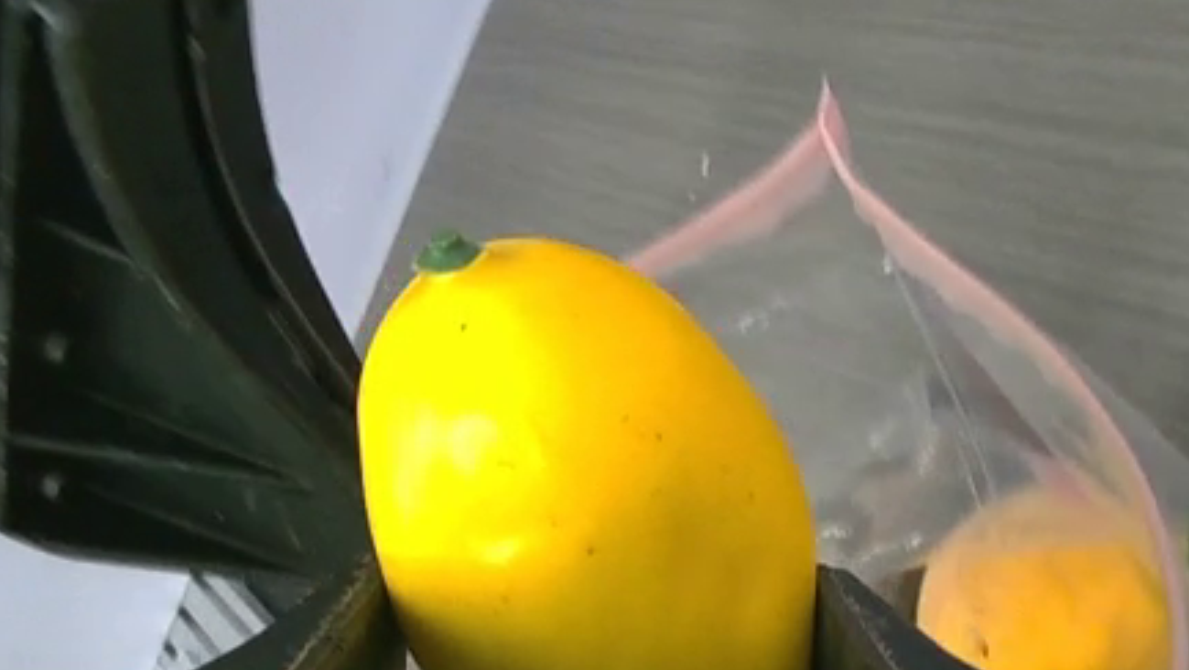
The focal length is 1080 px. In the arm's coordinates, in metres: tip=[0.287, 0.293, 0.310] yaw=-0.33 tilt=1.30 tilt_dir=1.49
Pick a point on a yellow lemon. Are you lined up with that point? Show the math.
Yellow lemon: at (589, 550)
Spot straight below the gripper: (613, 592)
Gap right in the picture ≈ 0.020 m (measured in the arm's xy plane; from this camera angle, the point appears left of the landing spot)
Gap up in the picture ≈ -0.003 m
Picture right, in the arm's axes = (cos(yaw), sin(yaw)) = (cos(-0.33), sin(-0.33)) = (0.946, -0.324)
Picture up, in the arm's axes = (-sin(yaw), cos(yaw)) = (0.324, 0.946)
Move = gap right * picture right + gap up * picture up = 0.020 * (0.946, -0.324) + (-0.003) * (0.324, 0.946) = (0.018, -0.009) m
New position = tip + move = (0.287, 0.293) + (0.018, -0.009) = (0.305, 0.284) m
Distance to move = sqrt(0.018^2 + (-0.009)^2) = 0.02012 m
Lined up (within 0.02 m)? 0.02012 >= 0.02, so no
